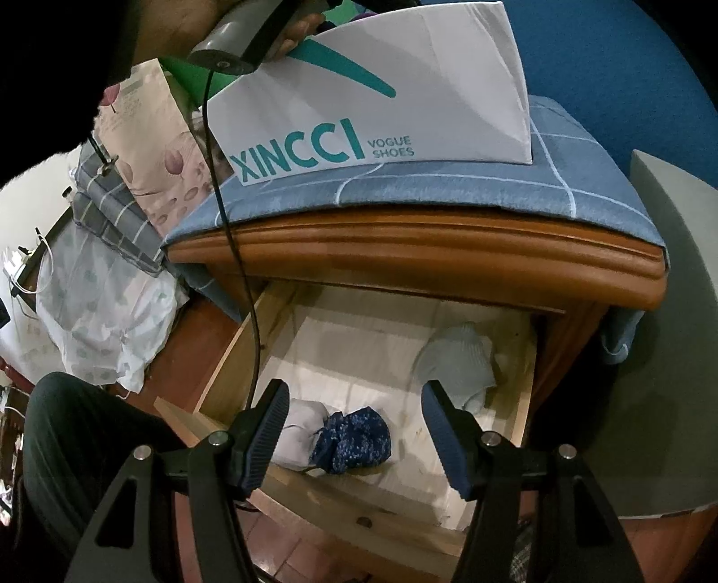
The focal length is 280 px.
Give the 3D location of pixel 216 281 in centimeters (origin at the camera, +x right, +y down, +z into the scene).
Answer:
(-20.0, -4.0, 36.6)

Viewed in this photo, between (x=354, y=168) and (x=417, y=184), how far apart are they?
0.08 meters

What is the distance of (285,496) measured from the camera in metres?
0.17

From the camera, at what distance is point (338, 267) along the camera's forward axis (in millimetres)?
169

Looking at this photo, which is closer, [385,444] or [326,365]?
[385,444]

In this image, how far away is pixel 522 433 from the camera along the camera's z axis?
175mm

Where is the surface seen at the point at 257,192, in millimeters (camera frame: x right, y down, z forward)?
(-87, -106, 223)

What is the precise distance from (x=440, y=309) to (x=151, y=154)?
0.81 metres

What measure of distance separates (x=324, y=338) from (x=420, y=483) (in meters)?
0.23

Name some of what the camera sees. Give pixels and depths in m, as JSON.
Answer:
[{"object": "open drawer", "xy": [359, 341], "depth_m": 0.368}]

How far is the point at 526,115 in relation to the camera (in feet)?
0.36

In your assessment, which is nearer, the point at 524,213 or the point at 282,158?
the point at 524,213

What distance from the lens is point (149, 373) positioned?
920 mm

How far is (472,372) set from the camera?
0.849 feet

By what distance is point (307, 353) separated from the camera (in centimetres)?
38.5

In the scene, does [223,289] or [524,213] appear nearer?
[524,213]

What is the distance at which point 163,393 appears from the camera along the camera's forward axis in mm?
824

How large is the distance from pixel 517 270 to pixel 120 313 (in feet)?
4.12
